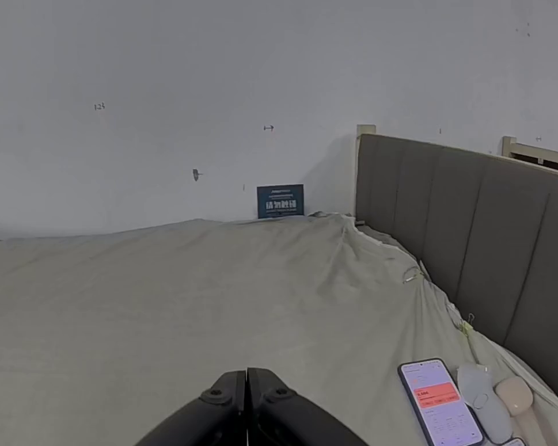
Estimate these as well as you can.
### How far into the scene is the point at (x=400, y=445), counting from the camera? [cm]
Looks like 33 cm.

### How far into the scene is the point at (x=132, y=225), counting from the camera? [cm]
Looks like 116 cm.

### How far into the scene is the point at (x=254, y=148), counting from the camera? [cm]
Looks like 117 cm.

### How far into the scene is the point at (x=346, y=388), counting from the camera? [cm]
Looks like 42 cm.

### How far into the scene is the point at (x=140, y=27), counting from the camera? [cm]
Looks like 96 cm.

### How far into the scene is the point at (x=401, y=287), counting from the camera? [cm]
Looks like 66 cm.

